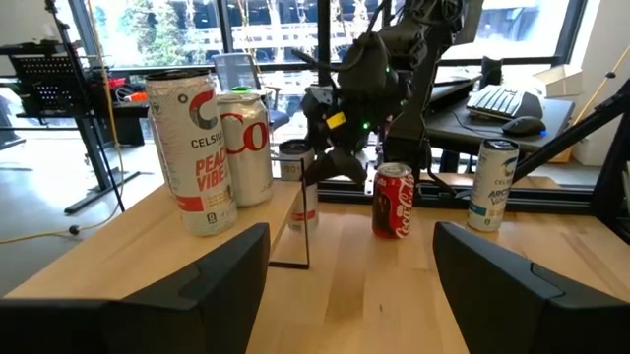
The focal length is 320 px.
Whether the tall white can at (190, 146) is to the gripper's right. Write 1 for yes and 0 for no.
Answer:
0
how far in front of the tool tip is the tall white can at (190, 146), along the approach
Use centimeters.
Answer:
I'd say 17.6 centimeters.
